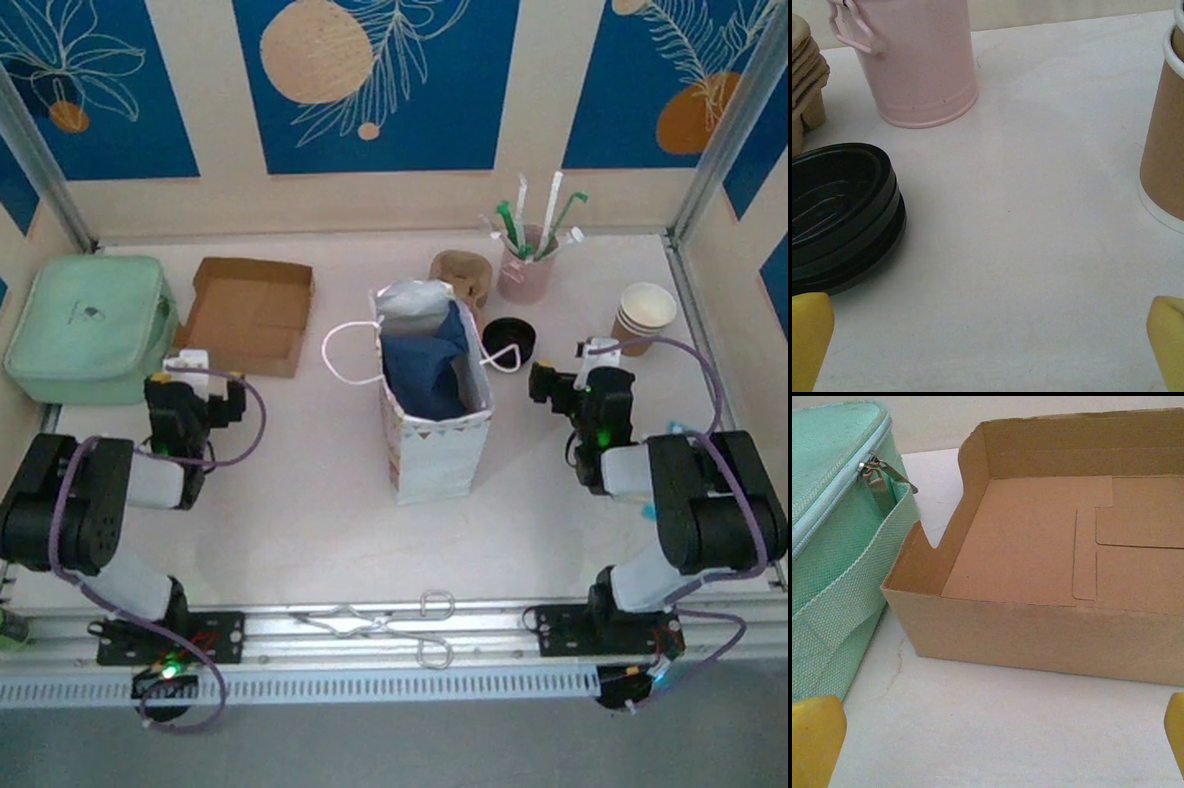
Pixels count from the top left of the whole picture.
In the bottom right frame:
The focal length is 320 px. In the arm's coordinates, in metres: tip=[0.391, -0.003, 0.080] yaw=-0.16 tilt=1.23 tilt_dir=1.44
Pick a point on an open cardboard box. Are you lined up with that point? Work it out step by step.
Open cardboard box: at (1079, 559)
Going straight down, the gripper lands at: (1019, 777)
Error right in the image: about 0.050 m
Error up in the image: about 0.134 m
Image right, in the arm's axes = (cos(yaw), sin(yaw)) = (cos(-0.16), sin(-0.16)) = (0.987, -0.159)
Image up, in the arm's axes = (-sin(yaw), cos(yaw)) = (0.159, 0.987)
Move = error right * image right + error up * image up = 0.050 * (0.987, -0.159) + 0.134 * (0.159, 0.987) = (0.071, 0.124) m
Target = tip + move = (0.391, -0.003) + (0.071, 0.124) = (0.462, 0.121) m
Distance to move = sqrt(0.071^2 + 0.124^2) = 0.143 m
Lined up (within 0.02 m)? 0.143 >= 0.02, so no
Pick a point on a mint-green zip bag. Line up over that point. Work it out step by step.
Mint-green zip bag: at (794, 543)
Going straight down, the gripper lands at: (1019, 777)
Error right in the image: about -0.086 m
Error up in the image: about 0.070 m
Image right, in the arm's axes = (cos(yaw), sin(yaw)) = (cos(-0.16), sin(-0.16)) = (0.987, -0.159)
Image up, in the arm's axes = (-sin(yaw), cos(yaw)) = (0.159, 0.987)
Move = error right * image right + error up * image up = -0.086 * (0.987, -0.159) + 0.070 * (0.159, 0.987) = (-0.074, 0.083) m
Target = tip + move = (0.391, -0.003) + (-0.074, 0.083) = (0.317, 0.080) m
Distance to move = sqrt((-0.074)^2 + 0.083^2) = 0.111 m
Already lined up (within 0.02 m)? 0.111 >= 0.02, so no
